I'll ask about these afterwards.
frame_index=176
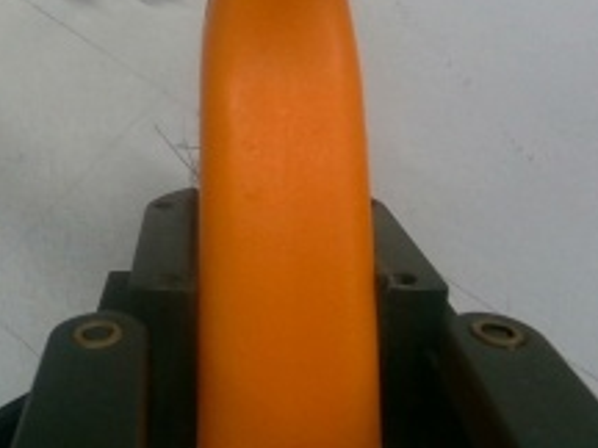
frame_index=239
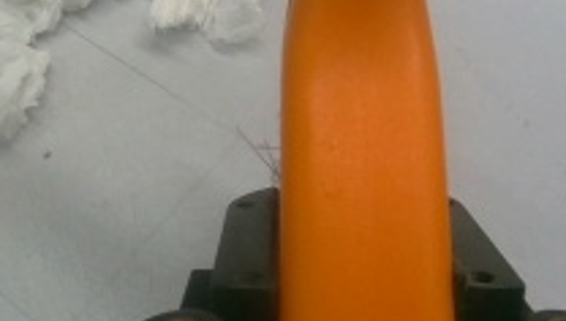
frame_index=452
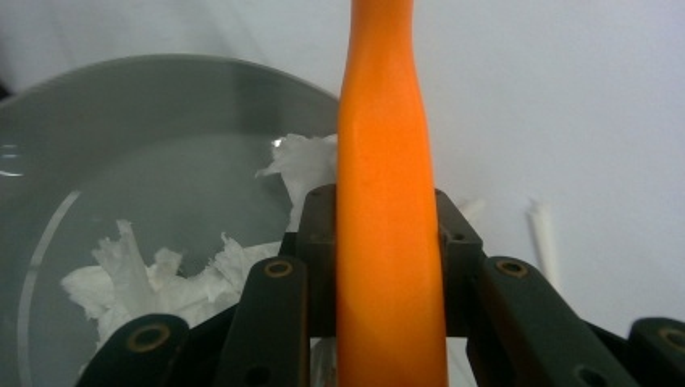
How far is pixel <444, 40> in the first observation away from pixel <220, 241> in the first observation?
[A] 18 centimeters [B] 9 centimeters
A

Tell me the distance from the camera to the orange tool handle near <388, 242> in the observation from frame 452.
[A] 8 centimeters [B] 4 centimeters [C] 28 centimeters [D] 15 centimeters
A

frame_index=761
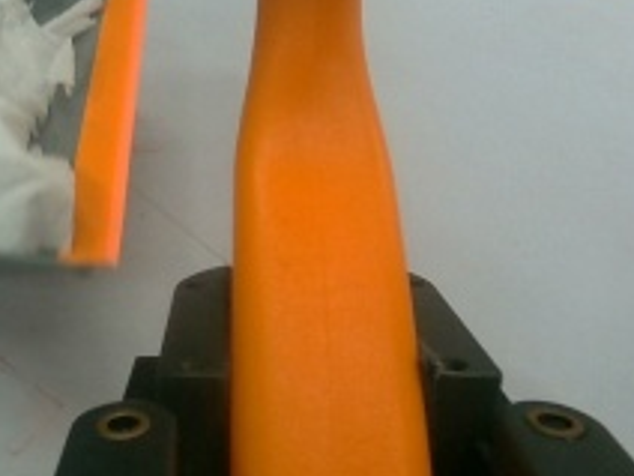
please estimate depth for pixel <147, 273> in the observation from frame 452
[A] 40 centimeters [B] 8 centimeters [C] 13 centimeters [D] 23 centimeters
C

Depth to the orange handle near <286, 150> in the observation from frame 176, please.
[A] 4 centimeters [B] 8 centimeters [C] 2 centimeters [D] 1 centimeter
B

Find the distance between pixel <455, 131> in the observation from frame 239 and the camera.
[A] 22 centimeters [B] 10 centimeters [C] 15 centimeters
A

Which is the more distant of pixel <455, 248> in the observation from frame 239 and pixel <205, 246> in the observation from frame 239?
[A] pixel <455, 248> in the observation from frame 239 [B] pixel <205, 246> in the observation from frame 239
B

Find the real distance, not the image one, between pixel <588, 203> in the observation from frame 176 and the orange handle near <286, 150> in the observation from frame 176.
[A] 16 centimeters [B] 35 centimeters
A

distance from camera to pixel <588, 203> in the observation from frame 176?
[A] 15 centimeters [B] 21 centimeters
B

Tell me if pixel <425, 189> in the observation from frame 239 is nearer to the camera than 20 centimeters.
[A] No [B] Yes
B

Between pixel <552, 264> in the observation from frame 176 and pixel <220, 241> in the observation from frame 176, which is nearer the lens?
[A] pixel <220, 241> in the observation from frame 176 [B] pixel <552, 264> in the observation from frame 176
A

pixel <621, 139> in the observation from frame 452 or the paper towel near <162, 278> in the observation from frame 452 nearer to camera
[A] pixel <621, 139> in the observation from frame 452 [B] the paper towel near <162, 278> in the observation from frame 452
B

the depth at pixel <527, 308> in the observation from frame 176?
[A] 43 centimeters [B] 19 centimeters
B

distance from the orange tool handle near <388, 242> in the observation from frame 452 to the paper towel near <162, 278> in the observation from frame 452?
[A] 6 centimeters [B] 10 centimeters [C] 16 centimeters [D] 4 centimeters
B

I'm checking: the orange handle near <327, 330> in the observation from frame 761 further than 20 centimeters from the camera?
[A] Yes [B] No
B

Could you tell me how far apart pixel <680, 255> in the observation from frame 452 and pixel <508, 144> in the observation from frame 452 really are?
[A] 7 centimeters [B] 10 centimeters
B

